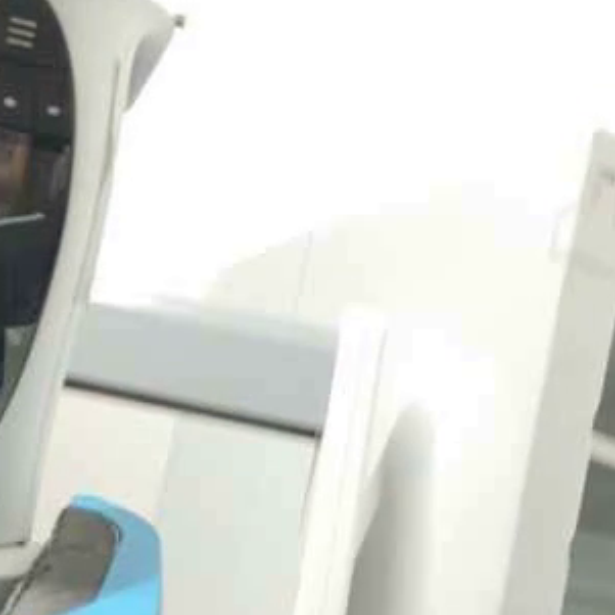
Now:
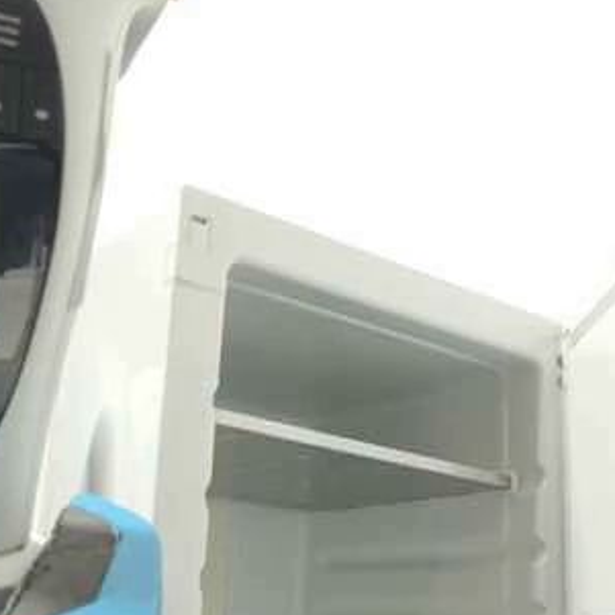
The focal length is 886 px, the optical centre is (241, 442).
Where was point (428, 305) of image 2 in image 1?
out of view
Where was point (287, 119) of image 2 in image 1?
[562, 50]
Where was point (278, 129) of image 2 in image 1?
[550, 61]
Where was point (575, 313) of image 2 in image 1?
out of view
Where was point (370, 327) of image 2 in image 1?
out of view
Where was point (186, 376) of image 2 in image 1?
[568, 389]
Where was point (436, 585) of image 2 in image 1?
out of view
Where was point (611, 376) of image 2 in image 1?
out of view
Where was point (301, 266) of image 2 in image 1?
out of view
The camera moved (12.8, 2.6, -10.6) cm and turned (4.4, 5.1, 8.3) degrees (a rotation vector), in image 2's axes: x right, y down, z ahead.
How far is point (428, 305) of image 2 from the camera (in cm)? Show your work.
Match in image 1: out of view, so can't triangulate
Depth by eye ≈ 58.8 cm
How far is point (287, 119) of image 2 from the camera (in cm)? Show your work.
Match in image 1: (562, 50)
Lens distortion: small
With the camera's turn undone = (562, 50) rotated by (-4.4, -5.1, -8.3) degrees = (416, 103)
Disparity in x = 416 − 287 = 129 px
Pixels from centre = 416 − 241 = 175 px
Depth = (focal length × move right − pixels from centre × move ahead) ÷ disparity = (886 × 12.8 − 175 × (-10.6)) ÷ 129 = (11340.8 − (-1855)) ÷ 129 = 13195.8 ÷ 129 = 102.3 cm
